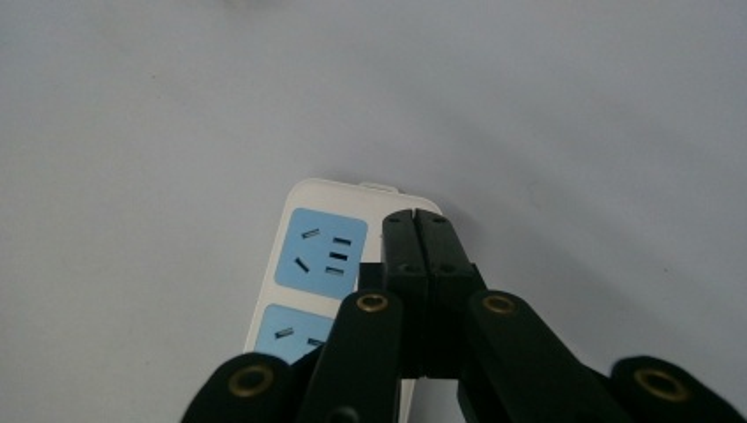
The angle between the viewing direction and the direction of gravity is 15°.
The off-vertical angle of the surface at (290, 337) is 88°.
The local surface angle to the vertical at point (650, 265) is 90°.
